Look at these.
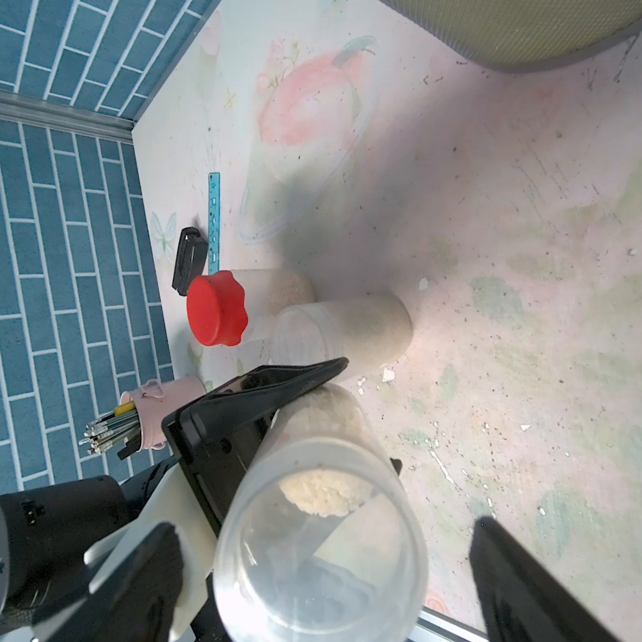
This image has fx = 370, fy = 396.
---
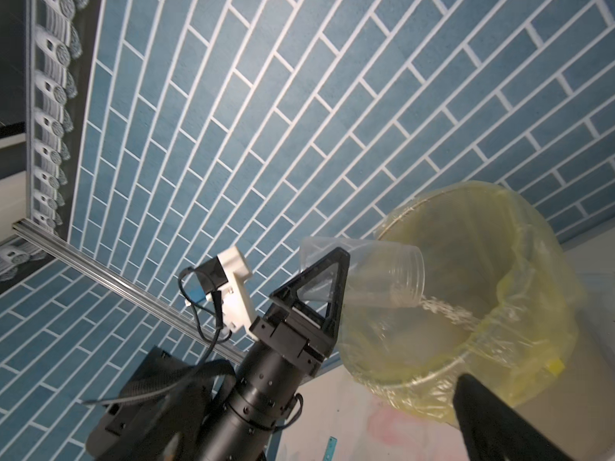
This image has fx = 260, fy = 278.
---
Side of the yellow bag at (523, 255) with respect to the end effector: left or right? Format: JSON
{"value": "right"}
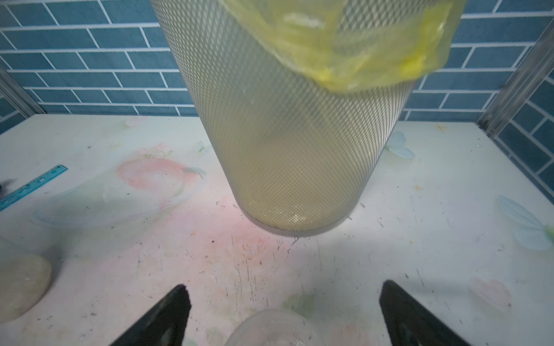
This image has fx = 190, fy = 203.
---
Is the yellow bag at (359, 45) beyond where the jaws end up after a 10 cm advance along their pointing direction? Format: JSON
{"value": false}
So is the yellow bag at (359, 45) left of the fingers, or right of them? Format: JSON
{"value": "right"}
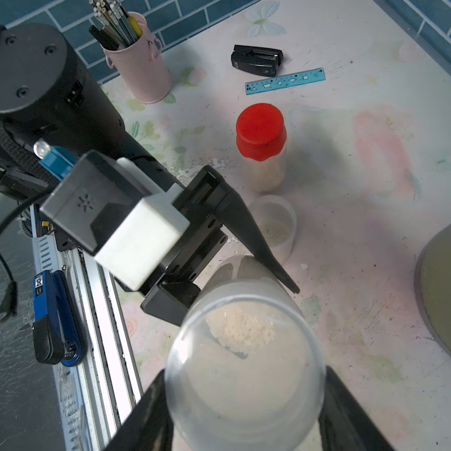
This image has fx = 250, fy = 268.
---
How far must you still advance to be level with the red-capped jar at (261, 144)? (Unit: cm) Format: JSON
{"value_cm": 28.9}
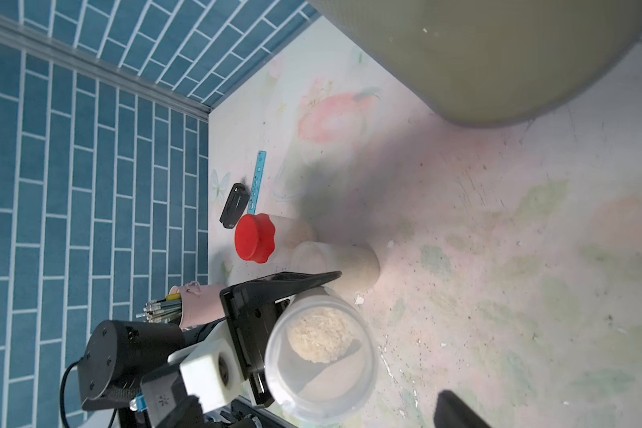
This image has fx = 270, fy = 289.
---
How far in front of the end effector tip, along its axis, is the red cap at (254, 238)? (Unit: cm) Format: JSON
{"value_cm": 29.8}
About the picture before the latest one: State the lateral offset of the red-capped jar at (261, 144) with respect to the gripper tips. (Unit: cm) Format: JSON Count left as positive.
{"left_cm": -2.8}
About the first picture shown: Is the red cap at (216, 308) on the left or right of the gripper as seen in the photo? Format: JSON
{"value": "left"}
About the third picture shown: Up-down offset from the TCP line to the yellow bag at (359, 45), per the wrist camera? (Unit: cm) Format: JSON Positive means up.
{"up_cm": 10.0}
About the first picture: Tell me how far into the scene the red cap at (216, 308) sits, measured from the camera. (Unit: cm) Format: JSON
{"value_cm": 35.2}
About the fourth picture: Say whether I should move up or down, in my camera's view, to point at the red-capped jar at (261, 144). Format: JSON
{"value": "up"}
